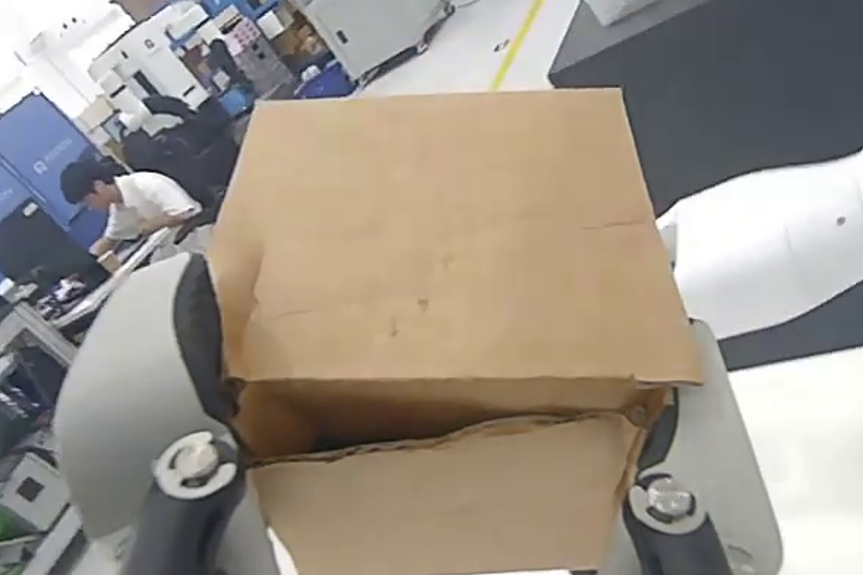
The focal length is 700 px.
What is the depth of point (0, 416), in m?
3.334
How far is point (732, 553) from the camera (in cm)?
9.0
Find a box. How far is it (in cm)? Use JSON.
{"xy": [443, 309], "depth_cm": 11.2}
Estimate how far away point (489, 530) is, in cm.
12.9
